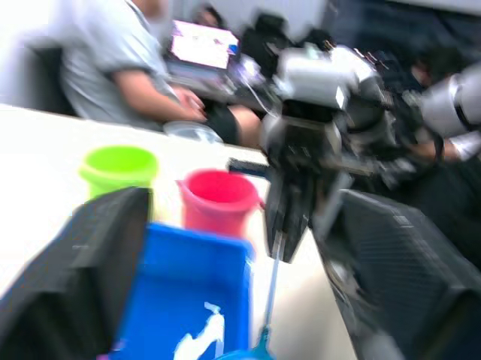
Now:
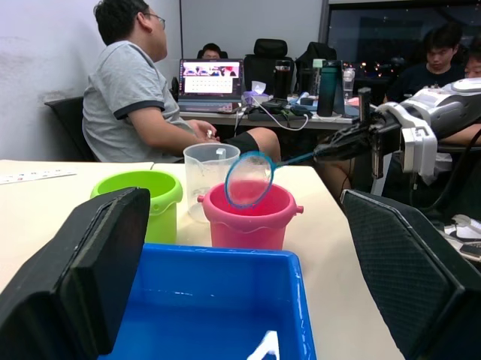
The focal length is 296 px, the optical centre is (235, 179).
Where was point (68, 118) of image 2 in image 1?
[49, 65]
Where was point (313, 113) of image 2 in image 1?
hidden
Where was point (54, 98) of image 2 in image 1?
[37, 42]
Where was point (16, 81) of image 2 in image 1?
out of view
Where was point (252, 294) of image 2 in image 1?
[209, 271]
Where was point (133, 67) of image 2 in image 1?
[125, 25]
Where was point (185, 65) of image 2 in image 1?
[178, 27]
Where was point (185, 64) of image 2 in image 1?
[178, 26]
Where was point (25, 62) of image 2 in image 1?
out of view
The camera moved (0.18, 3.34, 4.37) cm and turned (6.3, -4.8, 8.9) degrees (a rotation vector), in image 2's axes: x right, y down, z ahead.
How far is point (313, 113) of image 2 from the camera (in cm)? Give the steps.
Same point in image 1: hidden, so can't triangulate
Depth ≈ 131.5 cm
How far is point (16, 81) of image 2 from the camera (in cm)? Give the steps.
Same point in image 1: out of view, so can't triangulate
Depth ≈ 82.2 cm
